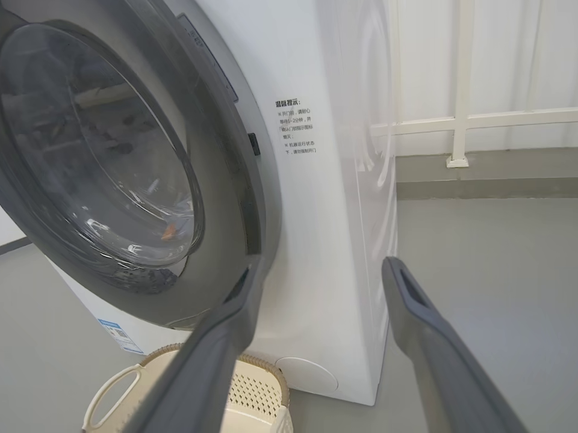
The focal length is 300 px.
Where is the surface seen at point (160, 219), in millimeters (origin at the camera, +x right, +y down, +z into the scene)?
(-199, 4, 470)

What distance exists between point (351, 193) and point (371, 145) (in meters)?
0.111

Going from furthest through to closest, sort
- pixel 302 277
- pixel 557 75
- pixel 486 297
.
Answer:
pixel 557 75 → pixel 486 297 → pixel 302 277

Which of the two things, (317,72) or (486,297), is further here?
(486,297)

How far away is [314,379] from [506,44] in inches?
37.19

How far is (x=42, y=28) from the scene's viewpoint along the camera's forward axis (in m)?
0.263

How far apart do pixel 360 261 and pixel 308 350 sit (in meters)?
0.171

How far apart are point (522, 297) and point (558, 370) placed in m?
0.155

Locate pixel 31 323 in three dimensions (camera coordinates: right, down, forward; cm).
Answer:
(-76.3, 31.9, 89.5)

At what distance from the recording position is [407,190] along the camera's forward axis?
90.0 cm

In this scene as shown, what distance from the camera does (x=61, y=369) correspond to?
27.85 inches

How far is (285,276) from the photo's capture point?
34.0 cm

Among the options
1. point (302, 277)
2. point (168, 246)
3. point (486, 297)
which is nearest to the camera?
point (302, 277)

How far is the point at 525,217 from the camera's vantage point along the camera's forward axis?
72.9 cm

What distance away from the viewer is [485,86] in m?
0.787

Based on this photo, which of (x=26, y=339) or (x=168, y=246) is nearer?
(x=168, y=246)

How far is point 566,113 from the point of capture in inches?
28.18

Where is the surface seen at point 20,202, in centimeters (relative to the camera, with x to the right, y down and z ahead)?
(-38.7, -2.0, 43.8)

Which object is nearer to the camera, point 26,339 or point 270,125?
point 270,125

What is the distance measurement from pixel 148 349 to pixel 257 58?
61.6cm

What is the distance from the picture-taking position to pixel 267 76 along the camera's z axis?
228mm

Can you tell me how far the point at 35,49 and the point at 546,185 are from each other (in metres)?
1.079

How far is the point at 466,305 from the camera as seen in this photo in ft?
1.846
